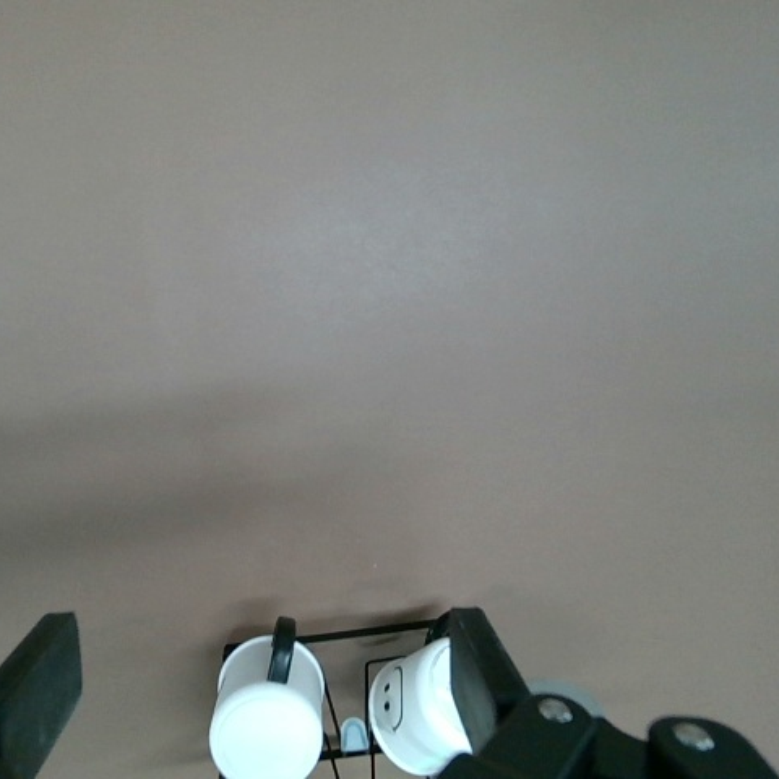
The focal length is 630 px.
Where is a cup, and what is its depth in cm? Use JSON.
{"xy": [265, 726], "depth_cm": 47.4}
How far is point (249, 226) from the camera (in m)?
0.574
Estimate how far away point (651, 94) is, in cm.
56.9
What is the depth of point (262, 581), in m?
0.619
